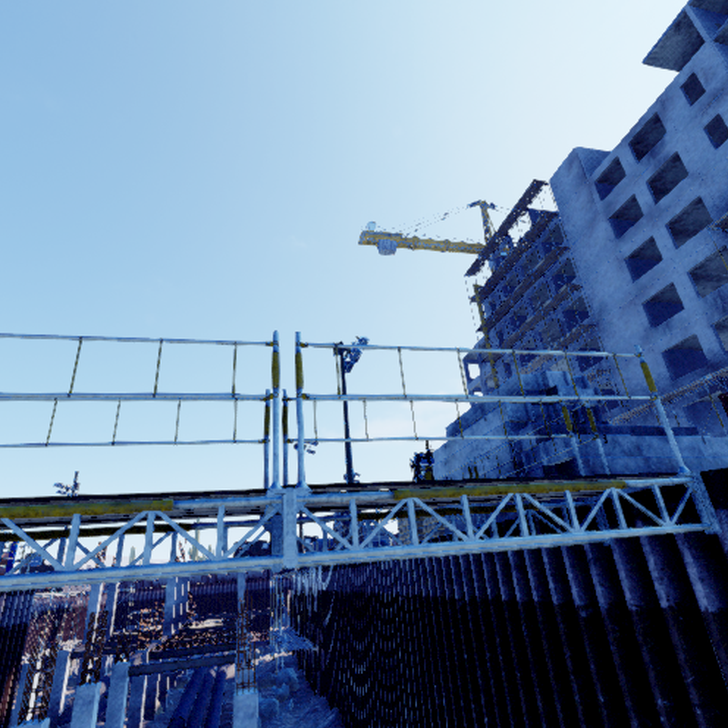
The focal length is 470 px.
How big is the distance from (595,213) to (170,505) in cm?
4372

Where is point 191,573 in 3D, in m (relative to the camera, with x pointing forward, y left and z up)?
(4.64, 1.68, -2.02)

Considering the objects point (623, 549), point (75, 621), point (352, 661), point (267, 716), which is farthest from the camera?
point (75, 621)

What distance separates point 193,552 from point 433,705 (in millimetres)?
71584

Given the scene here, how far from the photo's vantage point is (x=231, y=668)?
133ft

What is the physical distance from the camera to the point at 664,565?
519cm

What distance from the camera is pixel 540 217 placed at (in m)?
44.1

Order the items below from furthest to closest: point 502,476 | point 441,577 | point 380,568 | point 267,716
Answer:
point 267,716 → point 380,568 → point 441,577 → point 502,476

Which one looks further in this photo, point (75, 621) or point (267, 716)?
point (75, 621)

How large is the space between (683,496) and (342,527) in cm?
2301

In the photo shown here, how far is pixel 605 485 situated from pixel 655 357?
3449cm

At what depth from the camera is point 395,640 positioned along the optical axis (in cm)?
1385

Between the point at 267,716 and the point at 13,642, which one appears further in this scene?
the point at 267,716

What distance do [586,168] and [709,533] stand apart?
4396cm

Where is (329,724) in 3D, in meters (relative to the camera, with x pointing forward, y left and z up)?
(20.50, 1.47, -15.24)

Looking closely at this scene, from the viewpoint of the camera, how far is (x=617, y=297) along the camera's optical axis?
3695 centimetres

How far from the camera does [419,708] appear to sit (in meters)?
12.0

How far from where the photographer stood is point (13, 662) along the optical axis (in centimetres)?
1628

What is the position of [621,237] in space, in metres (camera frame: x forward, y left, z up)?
(36.53, -20.16, 10.01)

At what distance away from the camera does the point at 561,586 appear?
270 inches

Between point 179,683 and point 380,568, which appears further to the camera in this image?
point 179,683

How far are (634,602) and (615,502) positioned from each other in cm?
201

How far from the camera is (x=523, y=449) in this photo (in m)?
8.56
